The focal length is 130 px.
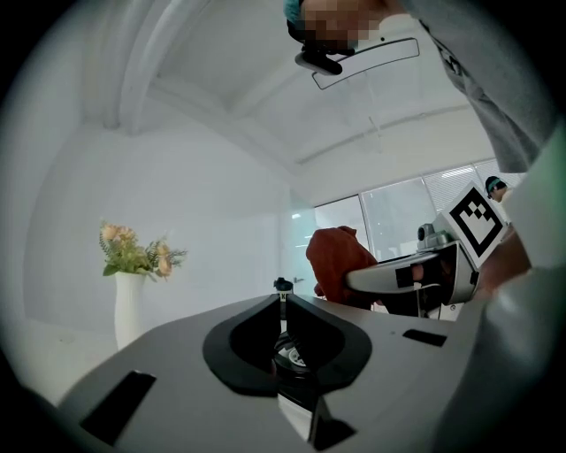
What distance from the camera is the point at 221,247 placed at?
3.443 feet

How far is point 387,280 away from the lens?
0.357 ft

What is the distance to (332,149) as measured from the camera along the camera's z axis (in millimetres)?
2302

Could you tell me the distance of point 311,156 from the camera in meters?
2.511

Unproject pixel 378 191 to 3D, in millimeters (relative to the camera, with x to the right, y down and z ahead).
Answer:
(1631, -637, 1957)

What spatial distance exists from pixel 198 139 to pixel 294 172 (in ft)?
5.741

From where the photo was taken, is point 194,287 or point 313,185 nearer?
point 194,287

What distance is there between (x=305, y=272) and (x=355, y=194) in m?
1.575

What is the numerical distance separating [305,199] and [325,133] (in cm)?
126.9

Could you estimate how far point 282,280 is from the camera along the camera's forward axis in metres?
0.667

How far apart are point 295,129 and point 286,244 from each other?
1938 millimetres

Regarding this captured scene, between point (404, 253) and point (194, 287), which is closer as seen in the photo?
point (194, 287)

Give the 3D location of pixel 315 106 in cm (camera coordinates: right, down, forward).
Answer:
(50.2, -186.3, 158.9)

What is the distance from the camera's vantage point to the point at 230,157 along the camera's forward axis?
1.316m

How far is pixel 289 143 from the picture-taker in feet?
7.432

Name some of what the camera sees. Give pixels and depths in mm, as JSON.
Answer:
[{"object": "cloth", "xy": [341, 258], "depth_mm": 150}]

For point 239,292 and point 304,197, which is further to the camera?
point 304,197

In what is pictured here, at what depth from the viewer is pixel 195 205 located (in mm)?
936
